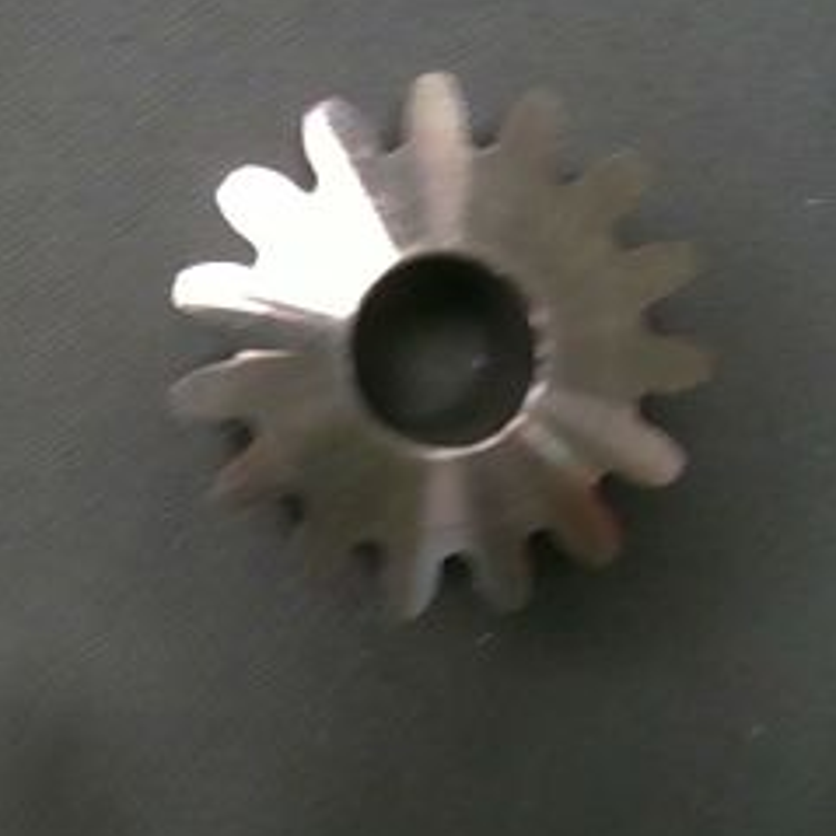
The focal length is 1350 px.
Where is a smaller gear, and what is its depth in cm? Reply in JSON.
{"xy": [442, 376], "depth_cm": 11.9}
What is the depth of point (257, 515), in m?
0.13
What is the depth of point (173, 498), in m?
0.13
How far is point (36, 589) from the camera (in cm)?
12.7
